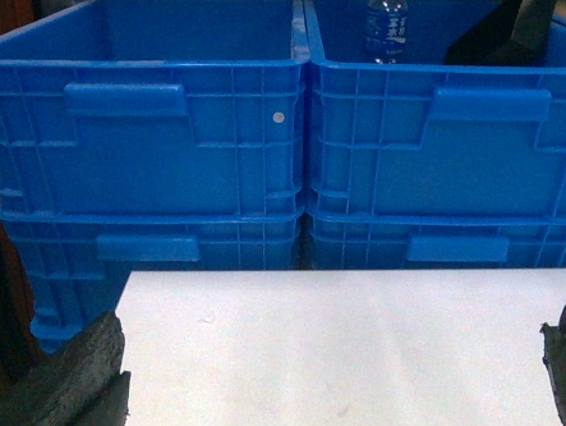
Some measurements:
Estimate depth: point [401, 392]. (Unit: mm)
396

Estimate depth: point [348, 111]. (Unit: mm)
465

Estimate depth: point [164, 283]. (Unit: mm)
512

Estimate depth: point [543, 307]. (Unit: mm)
479

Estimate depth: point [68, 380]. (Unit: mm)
81

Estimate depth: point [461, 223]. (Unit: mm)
514

